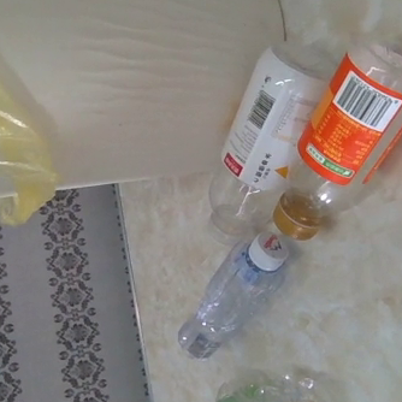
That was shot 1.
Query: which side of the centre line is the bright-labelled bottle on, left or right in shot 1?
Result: Right
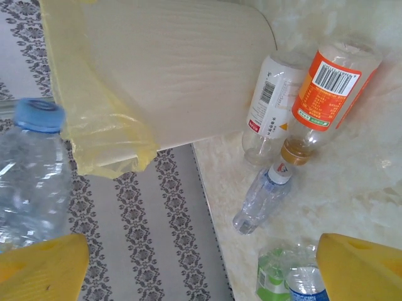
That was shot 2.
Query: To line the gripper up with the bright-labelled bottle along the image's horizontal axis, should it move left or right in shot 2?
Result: Right
